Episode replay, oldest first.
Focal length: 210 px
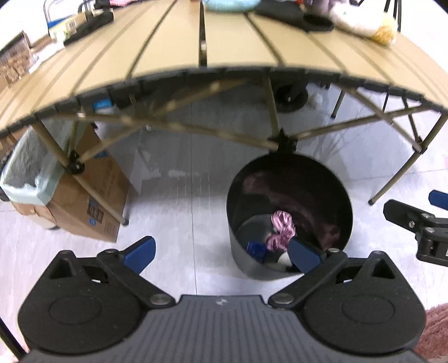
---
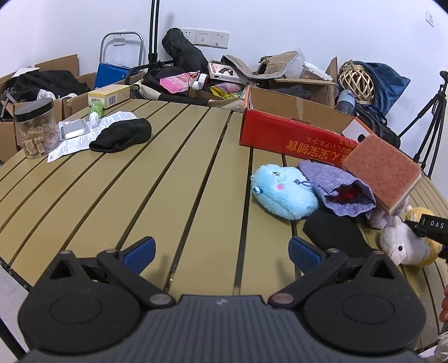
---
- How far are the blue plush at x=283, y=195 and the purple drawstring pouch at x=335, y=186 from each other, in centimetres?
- Somewhere around 6.4 centimeters.
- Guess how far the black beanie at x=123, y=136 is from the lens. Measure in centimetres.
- Somewhere near 31.9 centimeters.
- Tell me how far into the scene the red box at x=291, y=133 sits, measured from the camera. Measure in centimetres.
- Approximately 34.9 centimeters.
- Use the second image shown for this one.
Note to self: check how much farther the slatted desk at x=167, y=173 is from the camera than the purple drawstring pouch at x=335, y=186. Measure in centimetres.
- Around 7.3 centimeters, I think.
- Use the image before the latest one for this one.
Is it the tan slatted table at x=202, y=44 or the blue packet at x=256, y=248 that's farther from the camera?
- That's the blue packet.
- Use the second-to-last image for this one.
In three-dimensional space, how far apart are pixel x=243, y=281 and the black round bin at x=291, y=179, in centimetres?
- 29.7 centimeters or so.
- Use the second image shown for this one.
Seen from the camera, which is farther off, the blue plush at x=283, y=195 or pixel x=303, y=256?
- It would be the blue plush at x=283, y=195.
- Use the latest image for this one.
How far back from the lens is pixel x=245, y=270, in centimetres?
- Pixel x=245, y=270 sits about 18.8 centimeters away.
